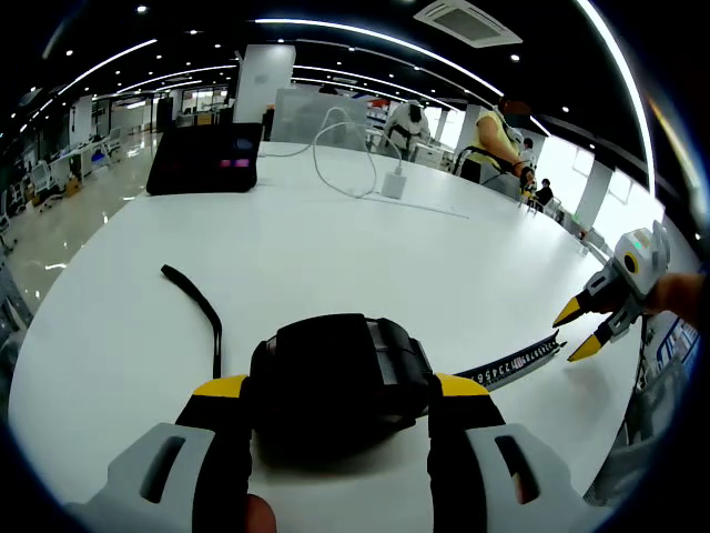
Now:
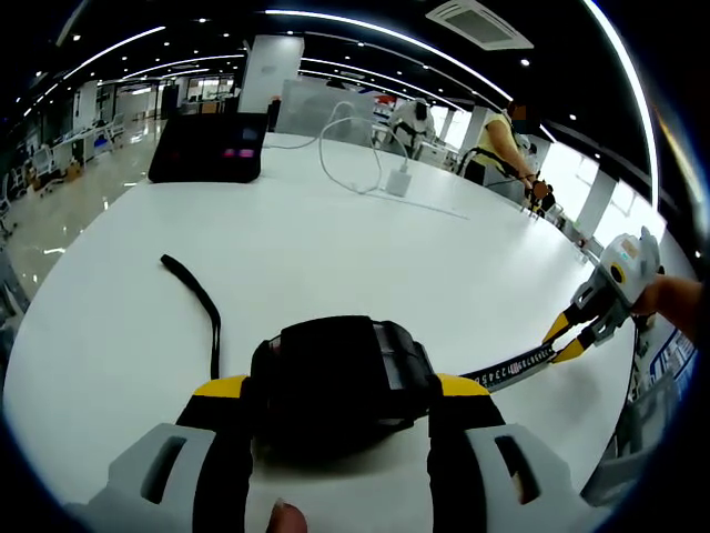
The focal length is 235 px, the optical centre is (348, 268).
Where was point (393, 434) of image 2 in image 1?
[395, 434]
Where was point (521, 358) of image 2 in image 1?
[525, 352]
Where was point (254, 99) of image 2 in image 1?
[249, 109]
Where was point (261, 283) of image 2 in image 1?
[260, 289]
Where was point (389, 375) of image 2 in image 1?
[383, 371]
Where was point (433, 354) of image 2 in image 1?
[433, 352]
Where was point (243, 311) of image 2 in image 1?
[243, 316]
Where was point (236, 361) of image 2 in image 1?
[237, 365]
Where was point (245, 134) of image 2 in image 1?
[240, 144]
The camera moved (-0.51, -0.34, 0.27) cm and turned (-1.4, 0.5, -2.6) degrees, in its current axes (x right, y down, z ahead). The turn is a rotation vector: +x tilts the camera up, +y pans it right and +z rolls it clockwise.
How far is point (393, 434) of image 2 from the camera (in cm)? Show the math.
Match in image 1: (395, 434)
Lens distortion: too large to triangulate
Estimated depth ~ 13.1 cm
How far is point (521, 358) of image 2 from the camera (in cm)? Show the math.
Match in image 1: (525, 352)
Lens distortion: too large to triangulate
Estimated depth ~ 18.4 cm
